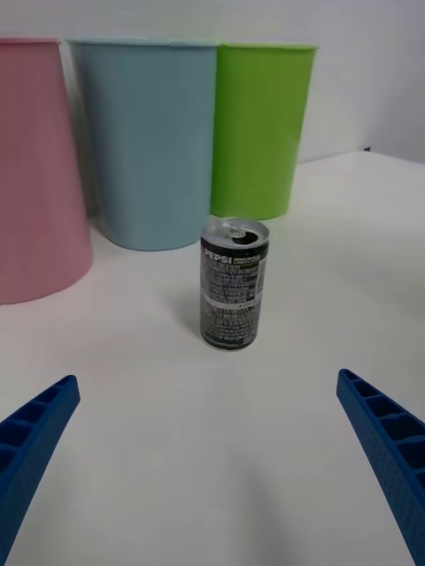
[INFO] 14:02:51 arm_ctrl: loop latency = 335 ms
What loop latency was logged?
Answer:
The logged loop latency was 335 ms.
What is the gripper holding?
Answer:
Nothing
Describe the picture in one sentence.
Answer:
A small dark Pepsi can stands on a white surface in front of pink, light blue and lime green bins, with blue gripper fingers at the sides.
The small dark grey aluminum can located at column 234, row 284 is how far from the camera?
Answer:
~262 millimeters
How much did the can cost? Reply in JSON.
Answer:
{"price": null, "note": "can't tell from the photo"}
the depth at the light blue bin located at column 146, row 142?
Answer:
~369 millimeters
